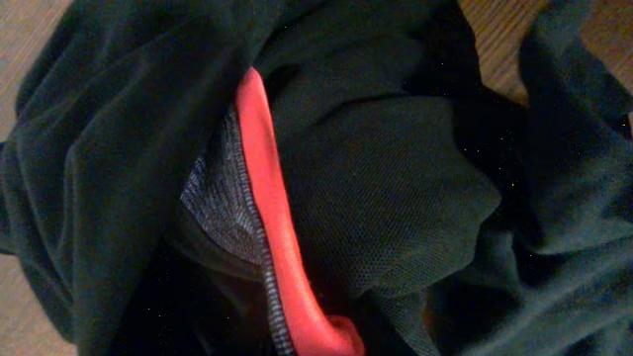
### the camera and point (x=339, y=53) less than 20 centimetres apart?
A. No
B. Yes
B

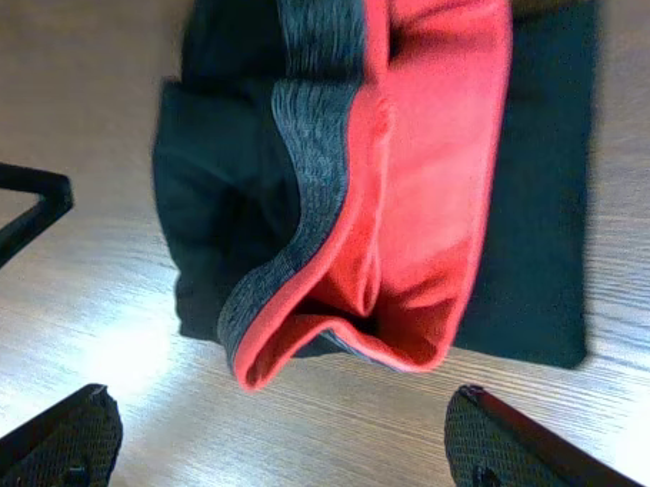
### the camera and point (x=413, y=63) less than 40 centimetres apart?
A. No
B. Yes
B

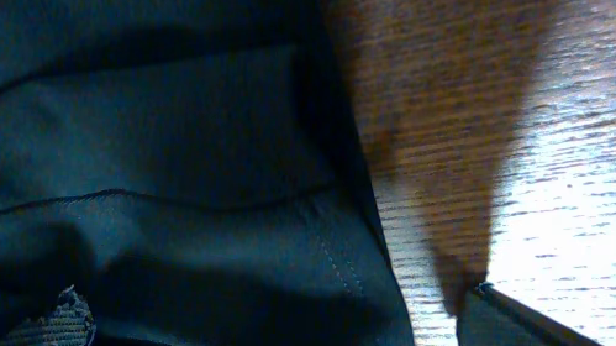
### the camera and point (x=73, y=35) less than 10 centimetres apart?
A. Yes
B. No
A

